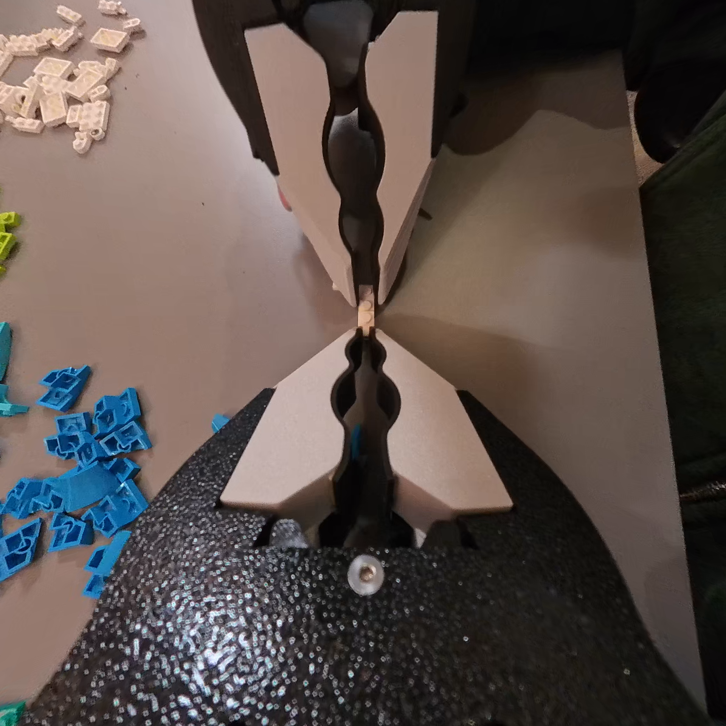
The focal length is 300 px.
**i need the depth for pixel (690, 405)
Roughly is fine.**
Around 14 centimetres

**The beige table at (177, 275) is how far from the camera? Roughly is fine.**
Around 17 centimetres

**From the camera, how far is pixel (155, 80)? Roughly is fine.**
Around 22 centimetres

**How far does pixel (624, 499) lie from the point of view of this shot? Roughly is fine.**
Around 13 centimetres

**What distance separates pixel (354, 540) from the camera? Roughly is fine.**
Around 13 centimetres

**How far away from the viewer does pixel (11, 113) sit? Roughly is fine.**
Around 21 centimetres

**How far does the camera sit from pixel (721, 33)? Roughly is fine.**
Around 17 centimetres

